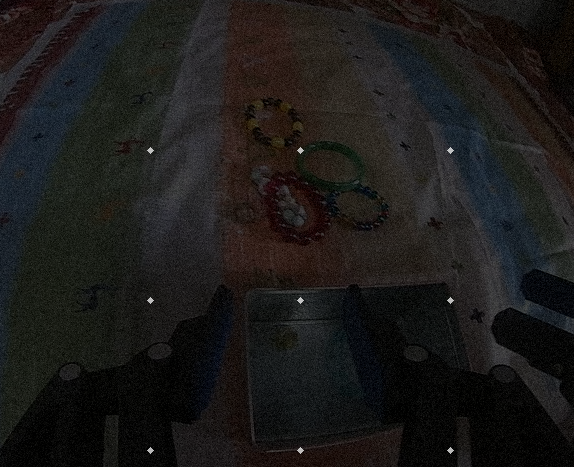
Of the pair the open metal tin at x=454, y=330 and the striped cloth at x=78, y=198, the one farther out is the striped cloth.
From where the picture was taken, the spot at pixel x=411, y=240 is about 30.0 centimeters away.
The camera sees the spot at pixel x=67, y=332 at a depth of 18.6 centimeters.
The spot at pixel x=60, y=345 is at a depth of 17.9 centimeters.
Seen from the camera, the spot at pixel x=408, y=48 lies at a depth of 57.8 centimeters.
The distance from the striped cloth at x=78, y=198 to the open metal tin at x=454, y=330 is 33.2 centimeters.
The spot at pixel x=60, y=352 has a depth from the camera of 17.7 centimeters.
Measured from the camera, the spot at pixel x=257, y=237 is 27.0 centimeters away.
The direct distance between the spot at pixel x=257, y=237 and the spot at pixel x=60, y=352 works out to 19.5 centimeters.
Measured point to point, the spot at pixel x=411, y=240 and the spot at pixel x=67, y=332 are 32.2 centimeters apart.
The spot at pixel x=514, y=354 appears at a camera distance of 24.1 centimeters.
